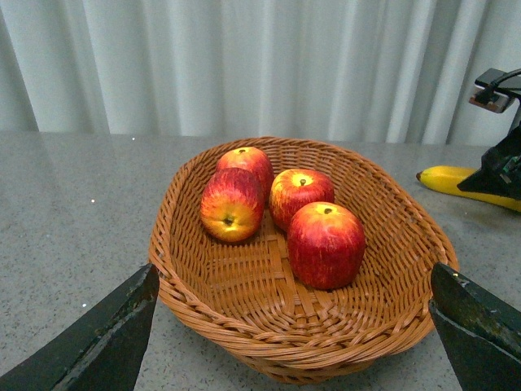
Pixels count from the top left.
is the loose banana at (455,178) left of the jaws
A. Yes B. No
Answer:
B. No
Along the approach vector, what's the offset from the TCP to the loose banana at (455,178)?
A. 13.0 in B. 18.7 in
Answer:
A. 13.0 in
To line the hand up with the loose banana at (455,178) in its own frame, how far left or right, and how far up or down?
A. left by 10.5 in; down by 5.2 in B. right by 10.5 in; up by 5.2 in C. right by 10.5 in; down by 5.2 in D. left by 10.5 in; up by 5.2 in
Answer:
C. right by 10.5 in; down by 5.2 in
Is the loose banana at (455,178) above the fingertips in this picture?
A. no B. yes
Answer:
B. yes
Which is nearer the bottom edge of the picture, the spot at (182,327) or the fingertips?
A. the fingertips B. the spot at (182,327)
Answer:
B. the spot at (182,327)
